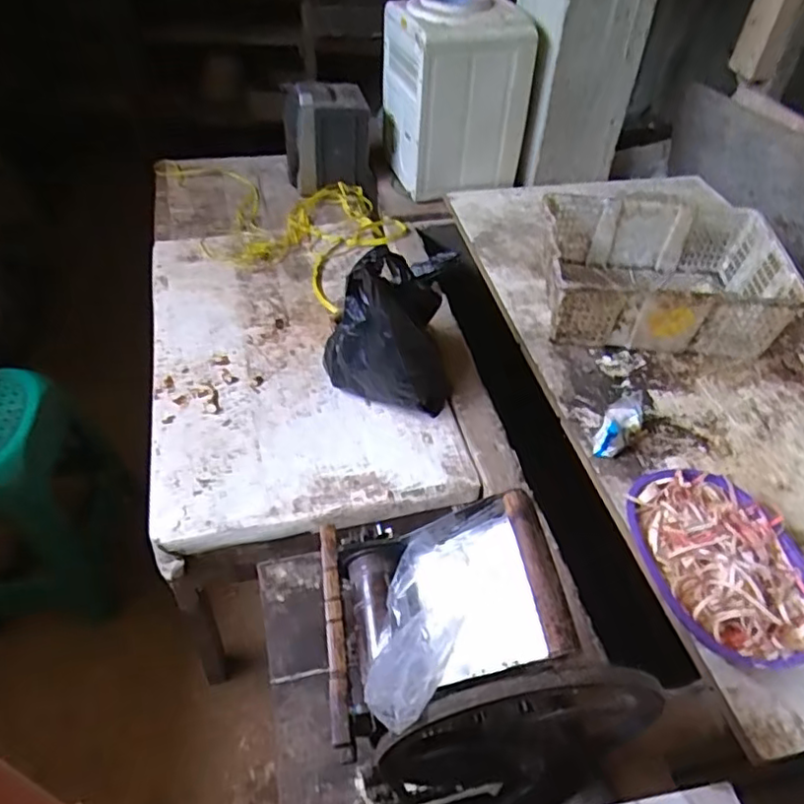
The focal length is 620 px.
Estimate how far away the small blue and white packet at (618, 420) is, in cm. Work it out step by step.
Endpoints: (643, 394), (592, 454)
Physical size ≈ 13.8 cm
Size in pixels = √((643 − 592)² + (454 − 394)²) = 79 px
Distance = focal length × physical size / size in pixels = 620 × 13.8 / 79 = 108.3 cm
